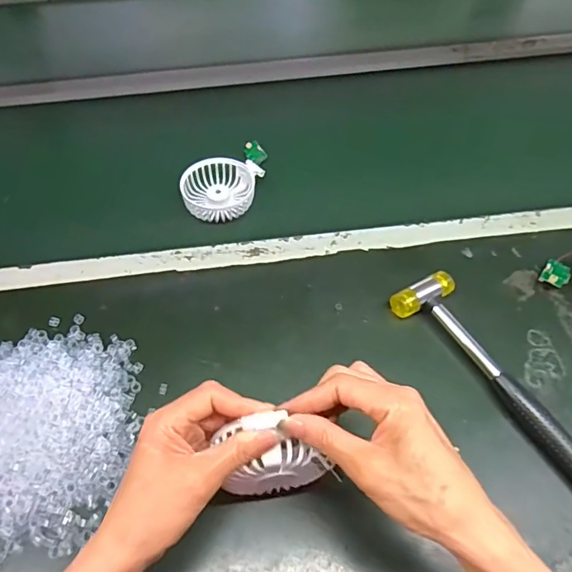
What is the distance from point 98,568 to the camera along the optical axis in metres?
0.283

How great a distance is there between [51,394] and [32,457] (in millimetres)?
51

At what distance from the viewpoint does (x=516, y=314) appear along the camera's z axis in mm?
504

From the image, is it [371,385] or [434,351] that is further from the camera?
[434,351]

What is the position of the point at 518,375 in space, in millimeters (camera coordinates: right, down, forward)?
(207, 81, 466)

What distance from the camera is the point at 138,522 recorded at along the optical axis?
0.293m

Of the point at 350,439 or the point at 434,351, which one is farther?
the point at 434,351

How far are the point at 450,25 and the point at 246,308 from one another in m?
1.030

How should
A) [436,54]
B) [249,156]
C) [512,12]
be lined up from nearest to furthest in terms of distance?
[249,156] → [436,54] → [512,12]

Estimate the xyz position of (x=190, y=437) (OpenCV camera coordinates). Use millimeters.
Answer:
(-64, 101, 329)

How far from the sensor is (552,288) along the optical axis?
1.712 ft

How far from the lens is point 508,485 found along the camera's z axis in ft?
1.386

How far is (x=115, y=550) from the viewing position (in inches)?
11.29

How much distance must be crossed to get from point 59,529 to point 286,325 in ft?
0.834

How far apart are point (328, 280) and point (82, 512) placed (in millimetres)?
303

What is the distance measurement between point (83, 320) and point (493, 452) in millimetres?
386

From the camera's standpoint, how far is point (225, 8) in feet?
3.591

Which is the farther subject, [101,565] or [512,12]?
[512,12]

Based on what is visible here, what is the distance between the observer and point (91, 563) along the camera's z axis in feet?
0.935

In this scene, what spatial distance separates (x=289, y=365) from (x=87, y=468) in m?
0.192

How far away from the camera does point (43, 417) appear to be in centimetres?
39.3

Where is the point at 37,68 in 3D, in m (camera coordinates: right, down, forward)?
(-0.624, -0.543, 1.190)

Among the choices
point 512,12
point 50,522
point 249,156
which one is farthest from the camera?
point 512,12
